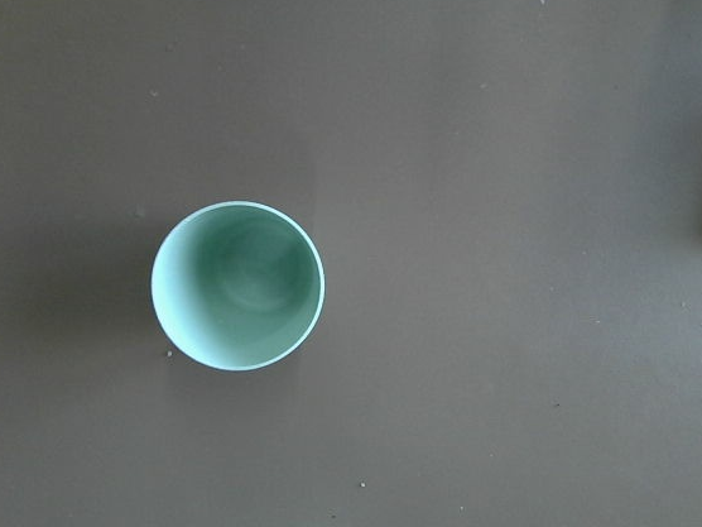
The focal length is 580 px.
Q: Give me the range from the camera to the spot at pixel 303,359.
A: about 0.352 m
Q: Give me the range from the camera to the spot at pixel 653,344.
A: about 0.355 m
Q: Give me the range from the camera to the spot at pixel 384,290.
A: about 0.347 m
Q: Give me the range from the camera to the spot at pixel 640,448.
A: about 0.364 m
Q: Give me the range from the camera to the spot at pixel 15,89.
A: about 0.329 m
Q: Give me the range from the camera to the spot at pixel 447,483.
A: about 0.364 m
